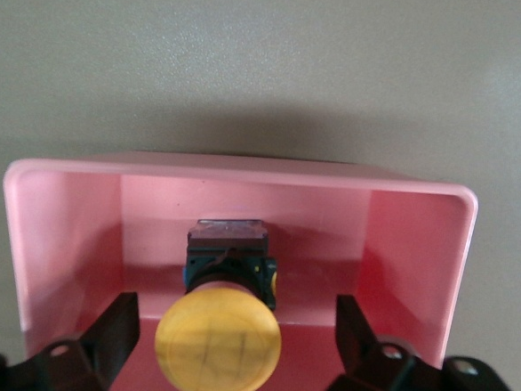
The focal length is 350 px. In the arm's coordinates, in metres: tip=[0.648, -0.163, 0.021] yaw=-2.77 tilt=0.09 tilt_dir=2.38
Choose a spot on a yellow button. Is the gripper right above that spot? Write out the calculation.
Yellow button: pixel (218, 342)
Going straight down, the gripper lands at: (241, 277)
Gap right in the picture ≈ -0.006 m
Gap up in the picture ≈ 0.021 m, after correcting for the viewing angle (in raw pixels, the point is below the landing spot)
Picture right, in the arm's axes = (cos(yaw), sin(yaw)) = (cos(-2.77), sin(-2.77)) = (-0.932, -0.363)
Picture up, in the arm's axes = (-sin(yaw), cos(yaw)) = (0.363, -0.932)
Move = gap right × picture right + gap up × picture up = -0.006 × (-0.932, -0.363) + 0.021 × (0.363, -0.932) = (0.013, -0.017) m
New position = tip + move = (0.648, -0.163) + (0.013, -0.017) = (0.661, -0.180) m
Length of the move = √(0.013² + (-0.017)²) = 0.021 m
Lined up (within 0.02 m)? 0.021 ≥ 0.02, so no
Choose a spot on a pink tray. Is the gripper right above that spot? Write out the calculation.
Pink tray: pixel (66, 222)
Going straight down, the gripper lands at: (241, 277)
Gap right in the picture ≈ -0.063 m
Gap up in the picture ≈ 0.050 m
Picture right, in the arm's axes = (cos(yaw), sin(yaw)) = (cos(-2.77), sin(-2.77)) = (-0.932, -0.363)
Picture up, in the arm's axes = (-sin(yaw), cos(yaw)) = (0.363, -0.932)
Move = gap right × picture right + gap up × picture up = -0.063 × (-0.932, -0.363) + 0.050 × (0.363, -0.932) = (0.077, -0.024) m
New position = tip + move = (0.648, -0.163) + (0.077, -0.024) = (0.725, -0.187) m
Length of the move = √(0.077² + (-0.024)²) = 0.081 m
Lined up (within 0.02 m)? 0.081 ≥ 0.02, so no
